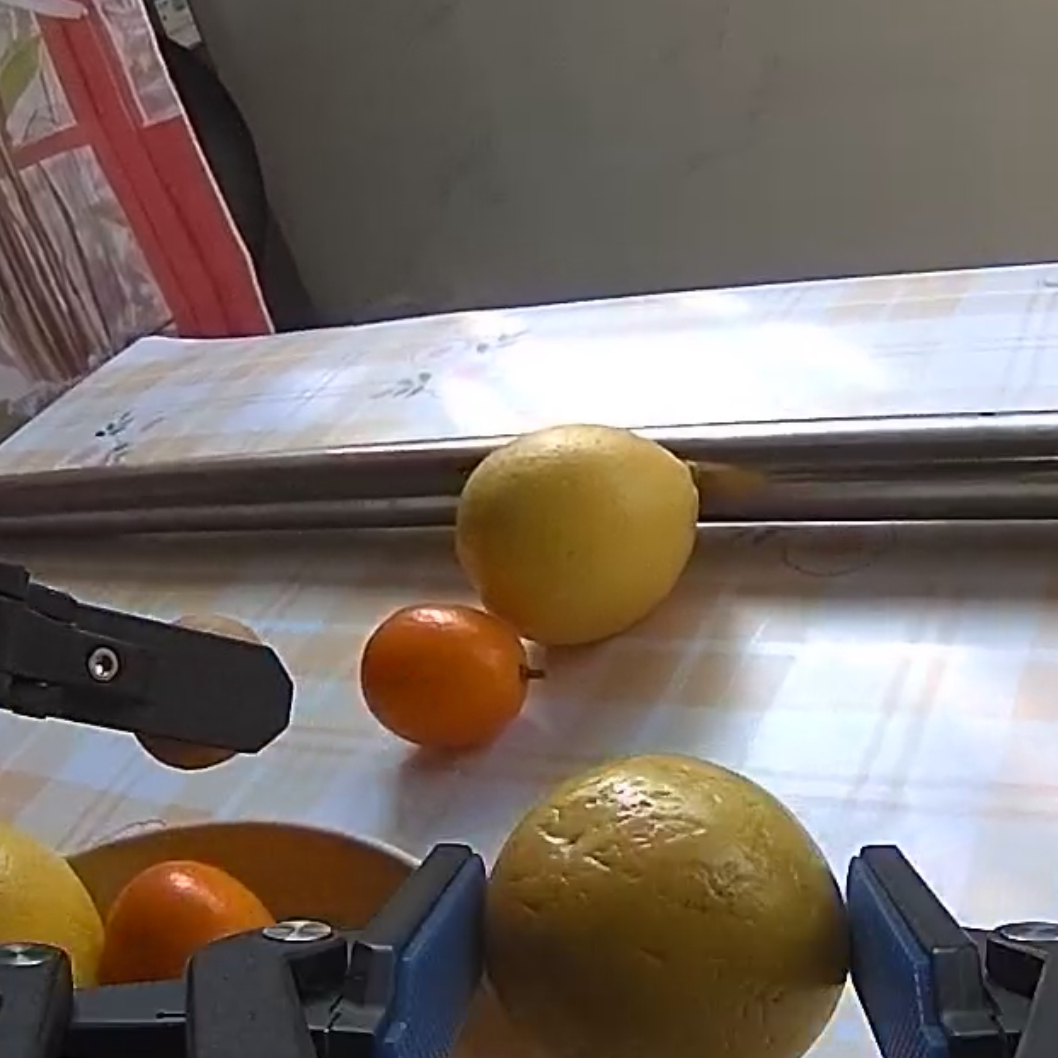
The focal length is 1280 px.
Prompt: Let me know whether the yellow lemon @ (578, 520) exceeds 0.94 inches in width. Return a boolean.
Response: True

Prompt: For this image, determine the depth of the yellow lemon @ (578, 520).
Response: It's about 31 centimetres away.

